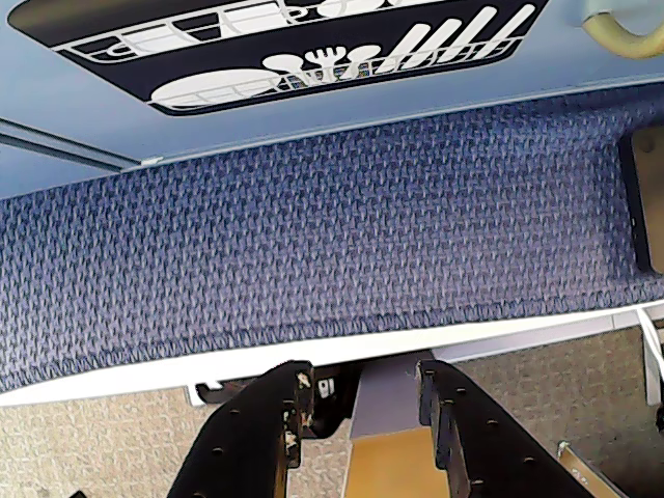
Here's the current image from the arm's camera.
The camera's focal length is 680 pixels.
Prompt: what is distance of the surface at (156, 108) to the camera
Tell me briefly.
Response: Approximately 0.216 metres.

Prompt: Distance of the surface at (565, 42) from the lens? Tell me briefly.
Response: 0.218 metres from the camera.

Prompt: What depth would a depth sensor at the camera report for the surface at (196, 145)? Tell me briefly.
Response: Somewhere near 0.277 metres.

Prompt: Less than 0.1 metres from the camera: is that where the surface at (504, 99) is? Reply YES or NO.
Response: NO.

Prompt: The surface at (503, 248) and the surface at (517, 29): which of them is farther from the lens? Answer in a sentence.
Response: The surface at (503, 248) is more distant.

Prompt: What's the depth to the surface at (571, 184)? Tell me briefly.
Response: About 0.295 metres.

